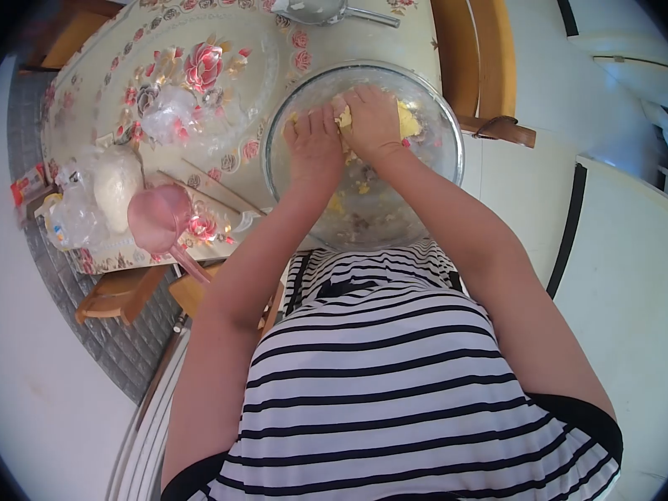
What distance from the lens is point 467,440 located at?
0.104 meters

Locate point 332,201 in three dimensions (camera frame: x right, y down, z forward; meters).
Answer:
(-0.003, -0.093, 0.478)

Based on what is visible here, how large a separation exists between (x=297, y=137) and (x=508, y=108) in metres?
0.317

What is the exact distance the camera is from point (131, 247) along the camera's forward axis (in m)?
0.574

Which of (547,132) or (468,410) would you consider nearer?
(468,410)

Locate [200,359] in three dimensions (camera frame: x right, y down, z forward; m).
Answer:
(-0.131, 0.104, 0.208)

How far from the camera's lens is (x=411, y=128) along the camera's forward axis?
39.3 cm

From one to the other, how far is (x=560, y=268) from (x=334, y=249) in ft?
6.316

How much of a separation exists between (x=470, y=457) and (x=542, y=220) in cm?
176.9

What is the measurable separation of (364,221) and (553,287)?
1.931 metres

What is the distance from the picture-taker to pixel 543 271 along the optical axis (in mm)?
1450

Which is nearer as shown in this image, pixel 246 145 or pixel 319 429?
pixel 319 429

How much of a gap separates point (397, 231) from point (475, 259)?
0.688 ft

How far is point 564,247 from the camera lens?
1.283m

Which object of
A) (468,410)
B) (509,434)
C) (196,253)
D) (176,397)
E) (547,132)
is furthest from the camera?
(547,132)

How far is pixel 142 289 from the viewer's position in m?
0.540

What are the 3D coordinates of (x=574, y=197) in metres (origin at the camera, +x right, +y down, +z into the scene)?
(1.599, -0.375, 1.110)

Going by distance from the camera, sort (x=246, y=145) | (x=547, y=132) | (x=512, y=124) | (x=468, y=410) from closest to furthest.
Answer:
(x=468, y=410), (x=512, y=124), (x=246, y=145), (x=547, y=132)

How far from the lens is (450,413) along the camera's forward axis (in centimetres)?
12.8

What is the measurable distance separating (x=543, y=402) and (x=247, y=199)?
55.6 centimetres

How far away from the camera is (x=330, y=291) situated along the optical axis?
33.4 centimetres

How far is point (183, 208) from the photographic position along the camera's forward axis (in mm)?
479

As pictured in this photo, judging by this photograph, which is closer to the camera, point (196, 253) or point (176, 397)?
point (176, 397)
